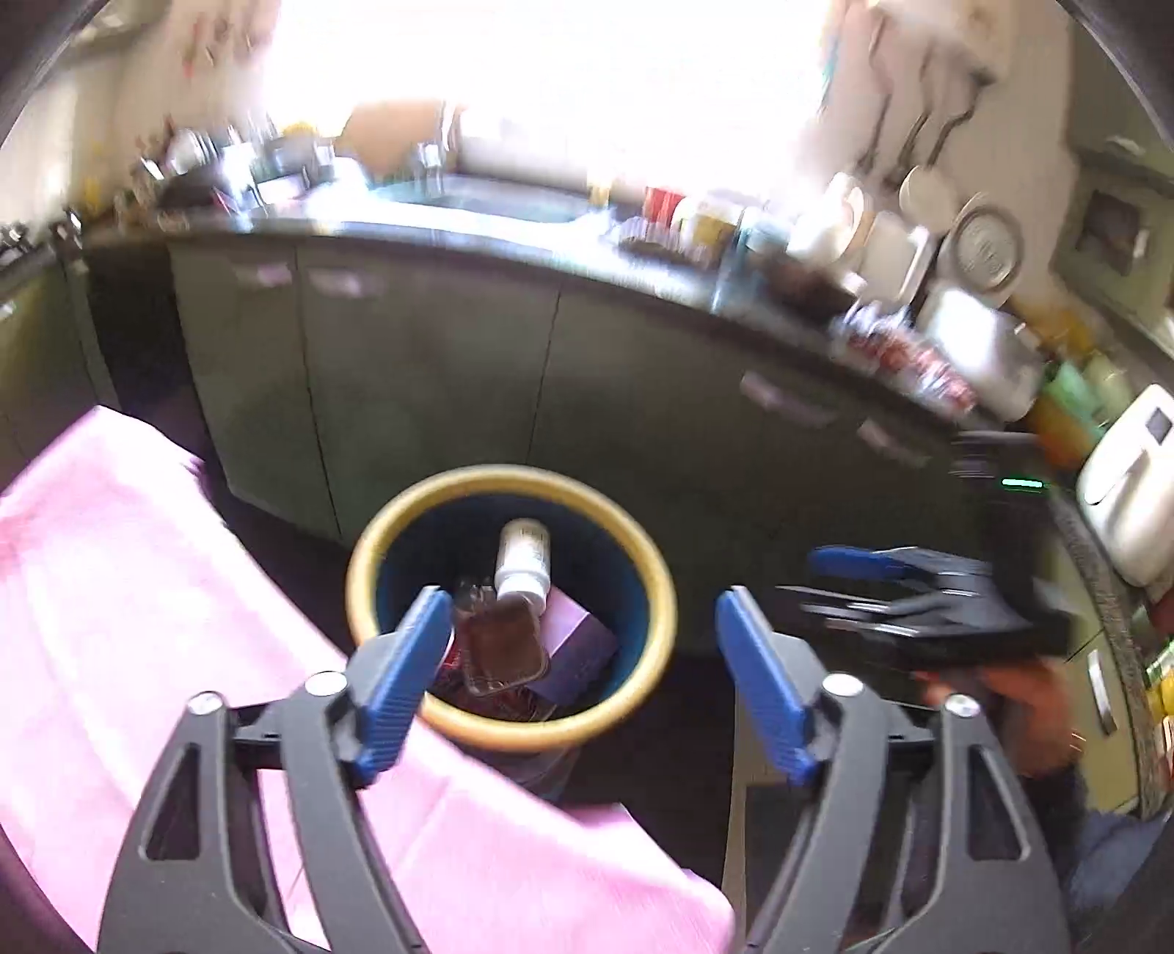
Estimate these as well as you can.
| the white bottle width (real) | 1.7 in |
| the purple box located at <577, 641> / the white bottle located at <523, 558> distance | 3.1 in |
